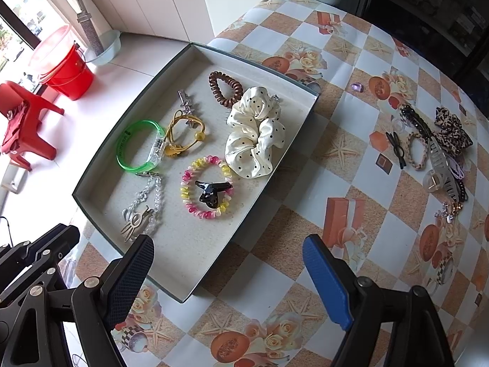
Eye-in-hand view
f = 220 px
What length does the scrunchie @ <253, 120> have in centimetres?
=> 10.1 centimeters
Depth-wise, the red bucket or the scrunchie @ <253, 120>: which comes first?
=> the scrunchie
